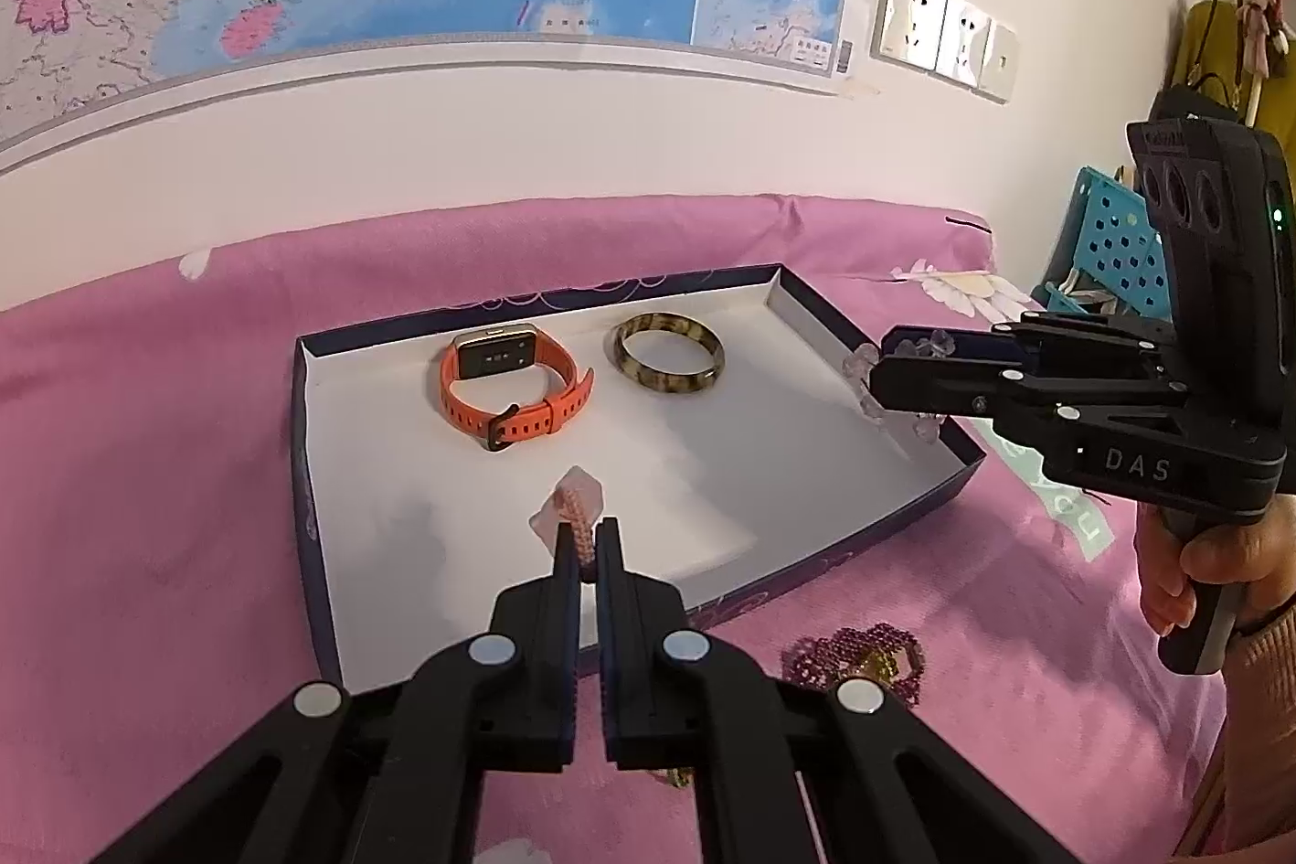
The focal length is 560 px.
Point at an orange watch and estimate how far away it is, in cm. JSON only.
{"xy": [498, 350], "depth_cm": 27.7}
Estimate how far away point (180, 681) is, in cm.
14.6
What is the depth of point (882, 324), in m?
0.364
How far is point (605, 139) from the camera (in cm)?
35.3
